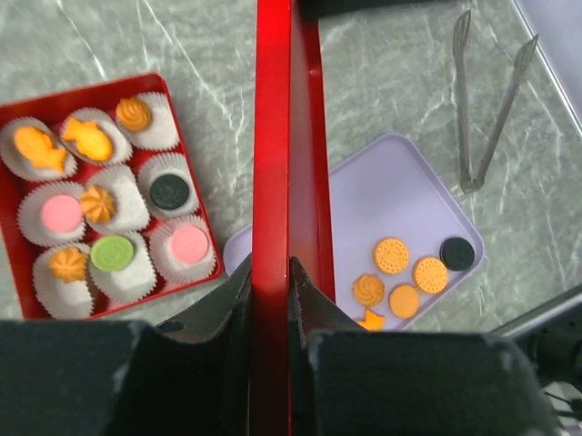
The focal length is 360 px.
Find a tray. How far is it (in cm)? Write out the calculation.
Position in the image: (388, 194)
Edge pixels: (335, 169), (433, 303)
Size in the image = √((433 - 335)² + (303 - 169)²) = 166 px
Actual size ≈ 22.0 cm
Depth = focal length × actual size / size in the image = 360 × 22.0 / 166 = 47.7 cm
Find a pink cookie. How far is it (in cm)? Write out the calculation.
Position in the image: (188, 241)
Edge pixels: (189, 225), (189, 263)
Size in the image = 263 - 225 = 38 px
Actual size ≈ 4.6 cm
Depth = focal length × actual size / size in the image = 360 × 4.6 / 38 = 43.6 cm
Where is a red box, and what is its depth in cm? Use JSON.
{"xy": [51, 109], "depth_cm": 40.6}
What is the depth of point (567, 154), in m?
0.55
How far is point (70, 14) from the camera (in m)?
0.47
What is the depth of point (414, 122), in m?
0.52
